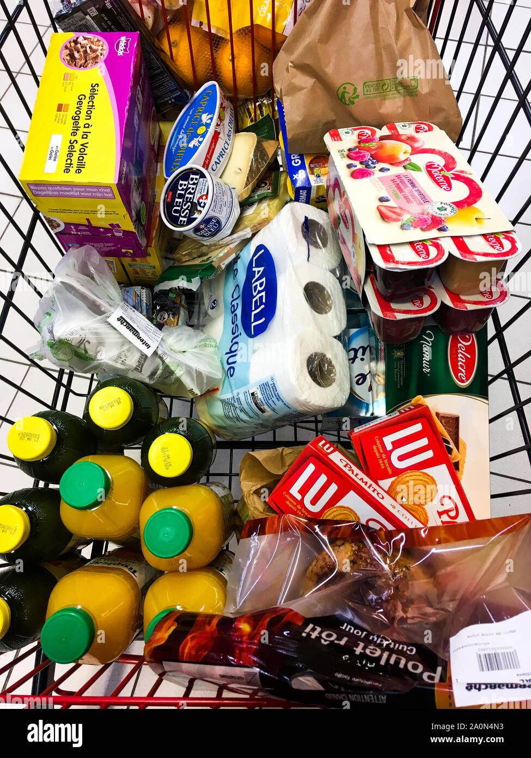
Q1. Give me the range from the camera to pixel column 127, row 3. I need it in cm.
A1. Approximately 79.9 cm.

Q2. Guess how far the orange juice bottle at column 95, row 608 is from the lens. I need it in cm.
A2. Approximately 64.0 cm.

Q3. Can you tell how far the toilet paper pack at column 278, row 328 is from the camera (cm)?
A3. Approximately 73.3 cm.

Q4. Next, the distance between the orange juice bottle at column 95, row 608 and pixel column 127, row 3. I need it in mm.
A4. Approximately 681 mm.

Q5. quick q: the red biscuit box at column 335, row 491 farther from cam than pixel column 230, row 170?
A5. Nope.

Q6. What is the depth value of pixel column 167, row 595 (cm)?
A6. Approximately 66.9 cm.

